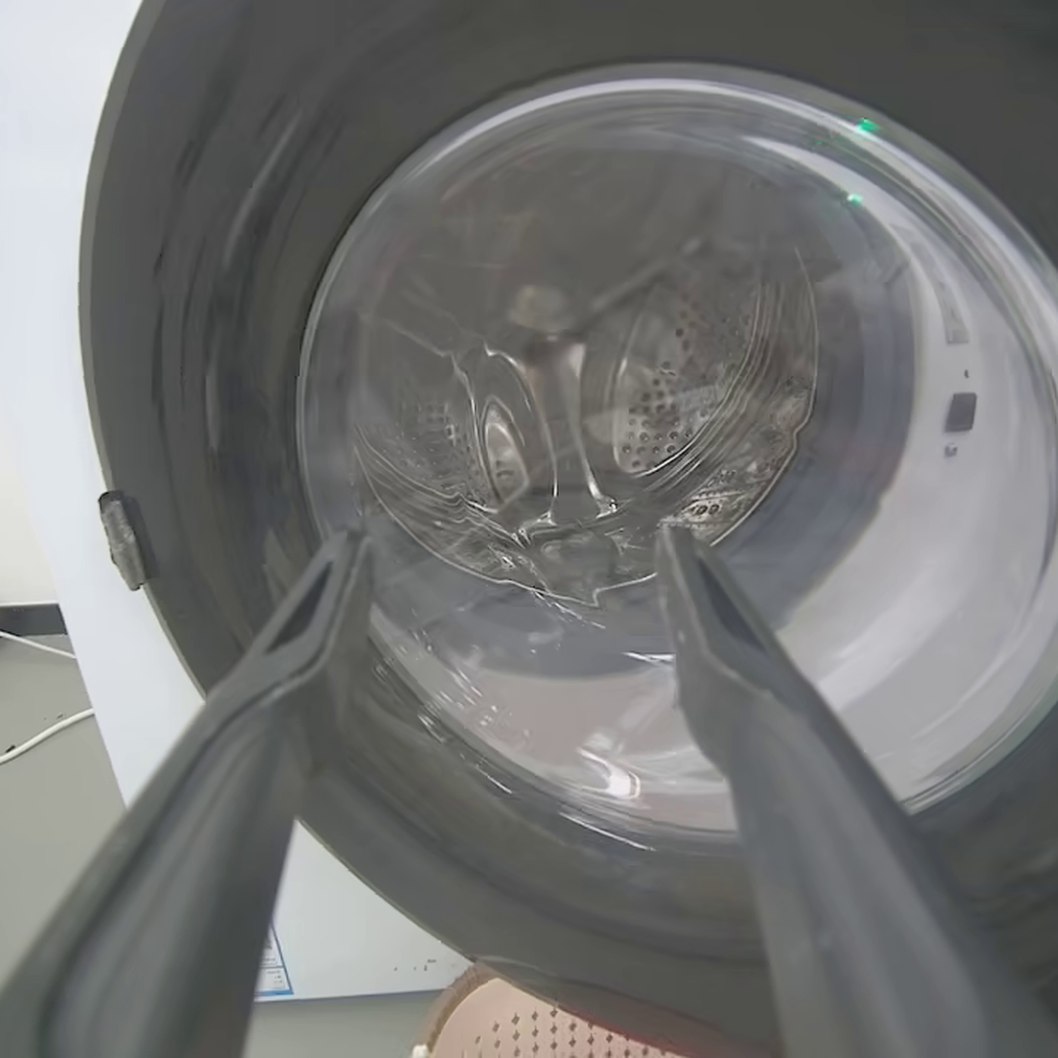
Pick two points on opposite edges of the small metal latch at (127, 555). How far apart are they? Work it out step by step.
Real size ≈ 4.9 cm
Edges: (111, 492), (136, 590)
Size in the image = √((136 - 111)² + (590 - 492)²) = 101 px
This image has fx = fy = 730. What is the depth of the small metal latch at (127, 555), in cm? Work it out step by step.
Depth = focal length · real size / size in the image = 730 · 4.9 / 101 = 35.4 cm
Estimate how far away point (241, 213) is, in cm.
29.9
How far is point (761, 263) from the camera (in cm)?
36.5
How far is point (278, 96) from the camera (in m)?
0.28
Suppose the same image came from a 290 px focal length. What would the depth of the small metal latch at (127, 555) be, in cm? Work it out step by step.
Depth = focal length · real size / size in the image = 290 · 4.9 / 101 = 14.1 cm
